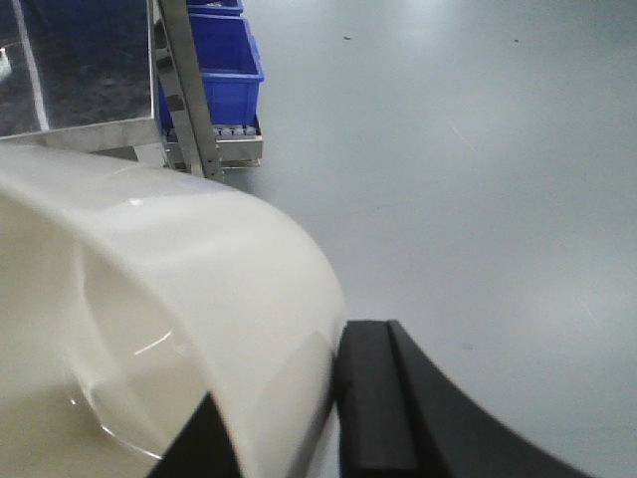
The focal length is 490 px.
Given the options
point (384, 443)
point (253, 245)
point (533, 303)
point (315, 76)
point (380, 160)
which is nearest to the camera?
point (384, 443)

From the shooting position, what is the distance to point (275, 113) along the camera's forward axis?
5.738 feet

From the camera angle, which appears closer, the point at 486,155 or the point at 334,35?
the point at 486,155

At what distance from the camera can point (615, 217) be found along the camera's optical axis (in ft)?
4.876

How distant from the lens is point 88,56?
59.4 cm

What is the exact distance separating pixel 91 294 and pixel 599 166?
1.735 metres

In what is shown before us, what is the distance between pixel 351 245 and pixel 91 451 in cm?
125.7

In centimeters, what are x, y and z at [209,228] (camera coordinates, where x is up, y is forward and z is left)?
(-0.1, 10.2, 2.2)

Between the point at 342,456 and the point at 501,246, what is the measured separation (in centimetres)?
139.3

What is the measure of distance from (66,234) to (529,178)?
5.185 feet

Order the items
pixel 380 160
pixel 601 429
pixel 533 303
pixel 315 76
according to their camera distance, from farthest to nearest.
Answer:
pixel 315 76
pixel 380 160
pixel 533 303
pixel 601 429

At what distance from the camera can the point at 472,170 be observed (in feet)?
5.119

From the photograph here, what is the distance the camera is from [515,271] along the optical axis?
4.414ft

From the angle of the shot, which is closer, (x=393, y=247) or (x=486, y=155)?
(x=393, y=247)

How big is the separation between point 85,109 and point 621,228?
1.466m

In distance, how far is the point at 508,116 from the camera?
1751 mm

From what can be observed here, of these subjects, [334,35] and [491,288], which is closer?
[491,288]

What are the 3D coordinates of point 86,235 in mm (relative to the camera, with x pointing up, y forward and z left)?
(-2, 82, 38)

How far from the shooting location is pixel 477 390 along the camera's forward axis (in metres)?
1.188

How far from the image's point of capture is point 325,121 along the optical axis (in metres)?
1.741

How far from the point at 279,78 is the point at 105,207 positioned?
1885 mm

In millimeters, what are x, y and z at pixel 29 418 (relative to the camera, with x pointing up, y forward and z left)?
(-65, 163, 95)

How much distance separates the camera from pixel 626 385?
1218 millimetres
